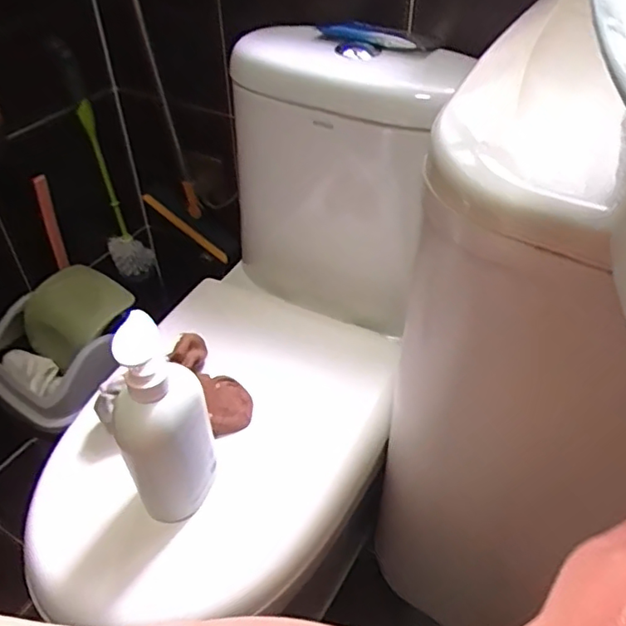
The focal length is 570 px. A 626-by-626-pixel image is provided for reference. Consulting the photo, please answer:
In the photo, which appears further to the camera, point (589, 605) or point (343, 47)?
point (343, 47)

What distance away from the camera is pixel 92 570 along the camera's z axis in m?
0.544

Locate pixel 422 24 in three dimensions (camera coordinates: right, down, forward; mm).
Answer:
(135, -358, 709)

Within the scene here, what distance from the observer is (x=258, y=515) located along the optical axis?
0.791 meters

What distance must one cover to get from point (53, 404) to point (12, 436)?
1.222 ft

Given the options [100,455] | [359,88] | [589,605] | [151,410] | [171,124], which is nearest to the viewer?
[589,605]

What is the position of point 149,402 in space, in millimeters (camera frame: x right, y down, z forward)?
(-134, 73, 471)

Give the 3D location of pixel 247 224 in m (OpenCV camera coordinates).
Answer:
(-0.103, -0.140, 0.909)

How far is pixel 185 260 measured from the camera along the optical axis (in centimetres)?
118.3

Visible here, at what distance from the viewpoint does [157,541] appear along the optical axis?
56.4 cm

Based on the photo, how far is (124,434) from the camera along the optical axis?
0.480m

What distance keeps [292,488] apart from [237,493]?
0.250ft

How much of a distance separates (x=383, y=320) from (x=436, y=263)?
16.72 inches

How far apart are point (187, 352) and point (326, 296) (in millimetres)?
305

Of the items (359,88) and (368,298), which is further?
(368,298)

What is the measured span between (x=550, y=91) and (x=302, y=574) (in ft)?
1.608

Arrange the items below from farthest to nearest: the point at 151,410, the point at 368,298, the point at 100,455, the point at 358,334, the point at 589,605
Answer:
the point at 368,298 > the point at 358,334 > the point at 100,455 > the point at 151,410 > the point at 589,605

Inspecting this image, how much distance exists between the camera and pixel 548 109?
409 millimetres

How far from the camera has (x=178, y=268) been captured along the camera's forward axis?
119.1 cm

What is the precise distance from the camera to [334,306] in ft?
2.978

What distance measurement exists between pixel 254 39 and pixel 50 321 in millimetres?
553

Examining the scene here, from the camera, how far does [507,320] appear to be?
444 millimetres

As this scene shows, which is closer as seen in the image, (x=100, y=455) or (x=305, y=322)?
(x=100, y=455)
